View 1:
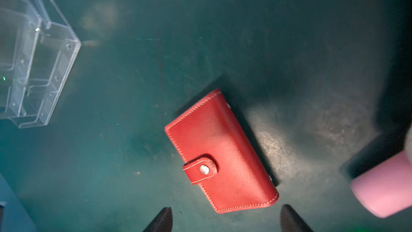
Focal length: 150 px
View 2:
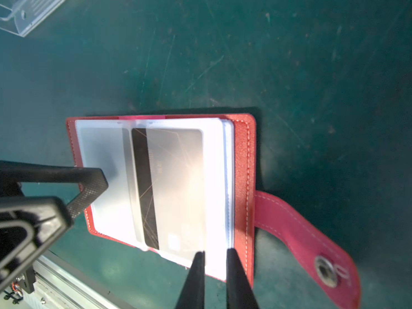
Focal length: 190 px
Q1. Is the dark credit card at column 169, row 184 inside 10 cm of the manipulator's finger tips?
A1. yes

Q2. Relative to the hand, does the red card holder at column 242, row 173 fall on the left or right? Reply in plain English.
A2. Looks like right.

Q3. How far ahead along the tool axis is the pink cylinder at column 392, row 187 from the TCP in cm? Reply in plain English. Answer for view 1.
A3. 0.9 cm ahead.

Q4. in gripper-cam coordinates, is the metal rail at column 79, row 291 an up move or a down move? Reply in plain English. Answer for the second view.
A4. Nudge it down.

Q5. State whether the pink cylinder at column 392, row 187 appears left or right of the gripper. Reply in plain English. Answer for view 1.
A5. From what I can see, right.

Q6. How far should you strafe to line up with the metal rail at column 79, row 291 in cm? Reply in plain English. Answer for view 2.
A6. That's 16.8 cm to the left.

